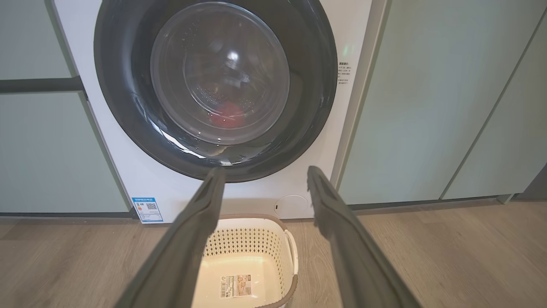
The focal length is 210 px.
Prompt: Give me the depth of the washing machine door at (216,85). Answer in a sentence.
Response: I'd estimate 48 centimetres.

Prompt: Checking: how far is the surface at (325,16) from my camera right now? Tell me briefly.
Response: 37 centimetres.

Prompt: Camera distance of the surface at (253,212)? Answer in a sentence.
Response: The depth is 68 centimetres.

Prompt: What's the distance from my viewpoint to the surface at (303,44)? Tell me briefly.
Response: About 41 centimetres.

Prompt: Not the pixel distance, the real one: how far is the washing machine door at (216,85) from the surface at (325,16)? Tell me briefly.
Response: About 27 centimetres.

